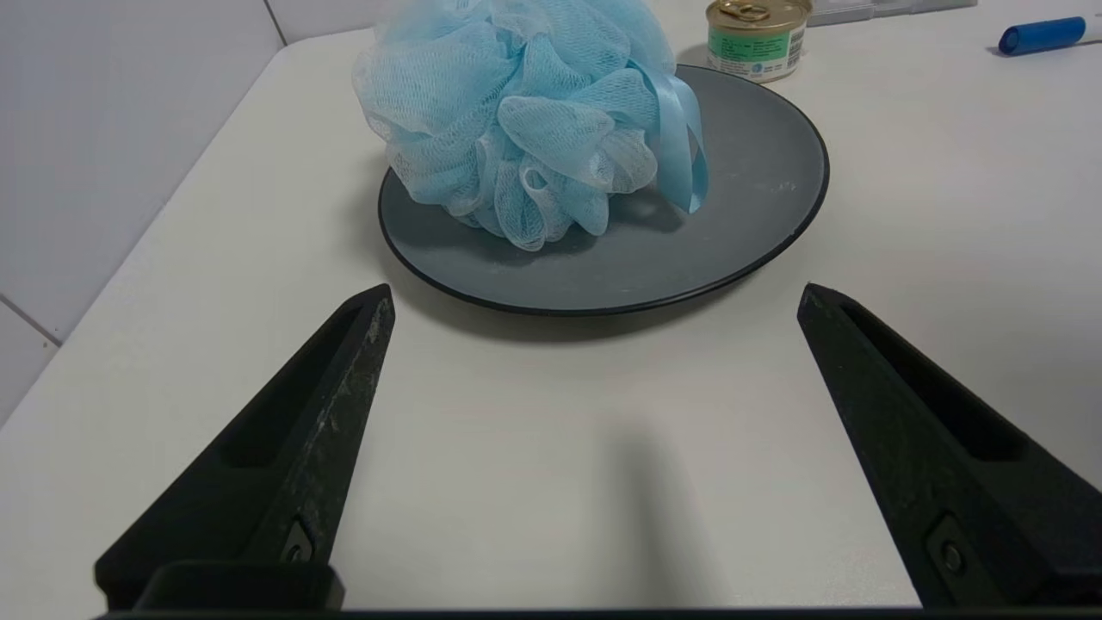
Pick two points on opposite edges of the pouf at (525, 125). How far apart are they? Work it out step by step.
Physical size ≈ 14.0 cm
Edges: (368, 125), (700, 125)
Size in the image = 700 − 368 = 332 px
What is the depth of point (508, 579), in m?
0.175
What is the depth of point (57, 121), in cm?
29.4
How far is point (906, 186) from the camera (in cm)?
27.5
